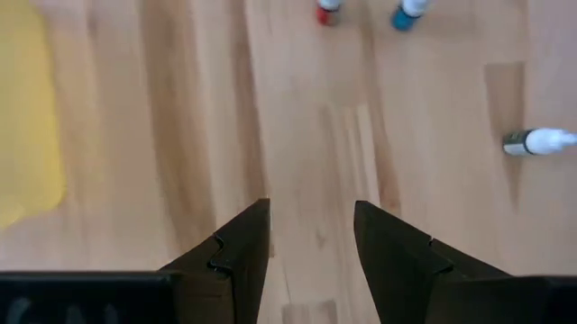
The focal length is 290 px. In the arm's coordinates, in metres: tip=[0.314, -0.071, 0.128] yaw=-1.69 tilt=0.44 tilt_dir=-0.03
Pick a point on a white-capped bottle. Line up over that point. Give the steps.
White-capped bottle: at (537, 140)
Where the gripper would land: (310, 202)
Error right in the image ≈ 0.150 m
Error up in the image ≈ 0.042 m
Image right, in the arm's axes = (cos(yaw), sin(yaw)) = (cos(-1.69), sin(-1.69)) = (-0.119, -0.993)
Image up, in the arm's axes = (-sin(yaw), cos(yaw)) = (0.993, -0.119)
Move = error right × image right + error up × image up = 0.150 × (-0.119, -0.993) + 0.042 × (0.993, -0.119) = (0.024, -0.154) m
Target = tip + move = (0.314, -0.071) + (0.024, -0.154) = (0.338, -0.225) m
Length of the move = √(0.024² + (-0.154)²) = 0.156 m
Lined up already (within 0.02 m)? 0.156 ≥ 0.02, so no
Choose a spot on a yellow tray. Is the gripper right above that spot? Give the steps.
Yellow tray: at (31, 166)
Where the gripper would land: (310, 202)
Error right in the image ≈ -0.211 m
Error up in the image ≈ 0.026 m
Image right, in the arm's axes = (cos(yaw), sin(yaw)) = (cos(-1.69), sin(-1.69)) = (-0.119, -0.993)
Image up, in the arm's axes = (-sin(yaw), cos(yaw)) = (0.993, -0.119)
Move = error right × image right + error up × image up = -0.211 × (-0.119, -0.993) + 0.026 × (0.993, -0.119) = (0.051, 0.206) m
Target = tip + move = (0.314, -0.071) + (0.051, 0.206) = (0.365, 0.135) m
Length of the move = √(0.051² + 0.206²) = 0.212 m
Lined up (within 0.02 m)? 0.212 ≥ 0.02, so no
